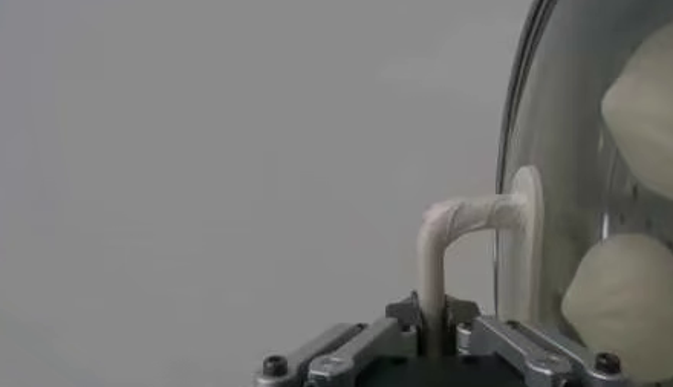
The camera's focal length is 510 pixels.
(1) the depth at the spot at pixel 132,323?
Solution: Around 509 millimeters
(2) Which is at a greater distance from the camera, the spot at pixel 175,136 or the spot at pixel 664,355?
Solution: The spot at pixel 175,136
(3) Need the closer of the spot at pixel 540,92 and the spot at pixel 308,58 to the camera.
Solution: The spot at pixel 540,92
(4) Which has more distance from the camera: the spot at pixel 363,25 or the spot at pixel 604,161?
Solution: The spot at pixel 363,25
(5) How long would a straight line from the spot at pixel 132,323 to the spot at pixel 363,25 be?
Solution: Around 385 millimeters
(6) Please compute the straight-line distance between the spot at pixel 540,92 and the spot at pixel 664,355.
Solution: Around 150 millimeters
